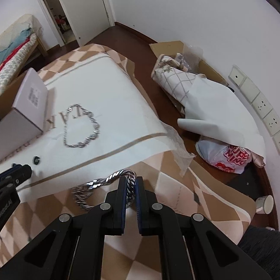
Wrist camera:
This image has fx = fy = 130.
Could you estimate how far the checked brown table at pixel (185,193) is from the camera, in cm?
Estimated at 12.2 centimeters.
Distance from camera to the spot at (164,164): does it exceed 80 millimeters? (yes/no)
Yes.
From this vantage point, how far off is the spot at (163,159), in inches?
The spot at (163,159) sits about 5.5 inches away.
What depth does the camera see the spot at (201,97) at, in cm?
48.6 centimeters or so.
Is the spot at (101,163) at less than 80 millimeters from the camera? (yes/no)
No.
